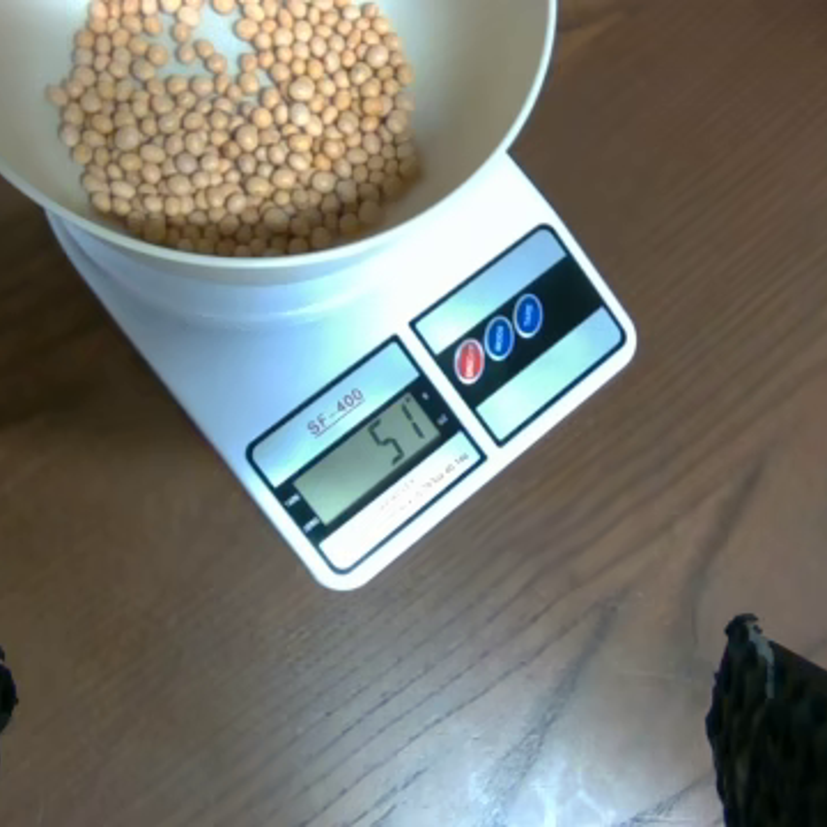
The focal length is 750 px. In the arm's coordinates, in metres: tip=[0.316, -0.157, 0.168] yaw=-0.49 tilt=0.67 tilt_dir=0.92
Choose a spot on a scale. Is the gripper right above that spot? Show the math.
Scale: pixel (430, 437)
Spot straight below the gripper: (300, 607)
Offset right in the image: about 0.043 m
Offset up in the image: about 0.059 m
Image right, in the arm's axes = (cos(yaw), sin(yaw)) = (cos(-0.49), sin(-0.49)) = (0.882, -0.471)
Image up, in the arm's axes = (-sin(yaw), cos(yaw)) = (0.471, 0.882)
Move = offset right * image right + offset up * image up = 0.043 * (0.882, -0.471) + 0.059 * (0.471, 0.882) = (0.066, 0.032) m
Goal = tip + move = (0.316, -0.157) + (0.066, 0.032) = (0.382, -0.125) m
Length of the move = sqrt(0.066^2 + 0.032^2) = 0.073 m
Lined up (within 0.02 m)? 0.073 >= 0.02, so no
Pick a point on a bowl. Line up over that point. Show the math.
Bowl: pixel (230, 129)
Spot straight below the gripper: (300, 607)
Offset right in the image: about -0.029 m
Offset up in the image: about 0.154 m
Image right, in the arm's axes = (cos(yaw), sin(yaw)) = (cos(-0.49), sin(-0.49)) = (0.882, -0.471)
Image up, in the arm's axes = (-sin(yaw), cos(yaw)) = (0.471, 0.882)
Move = offset right * image right + offset up * image up = -0.029 * (0.882, -0.471) + 0.154 * (0.471, 0.882) = (0.047, 0.149) m
Goal = tip + move = (0.316, -0.157) + (0.047, 0.149) = (0.363, -0.008) m
Length of the move = sqrt(0.047^2 + 0.149^2) = 0.156 m
Lined up before moving (within 0.02 m)? 0.156 >= 0.02, so no
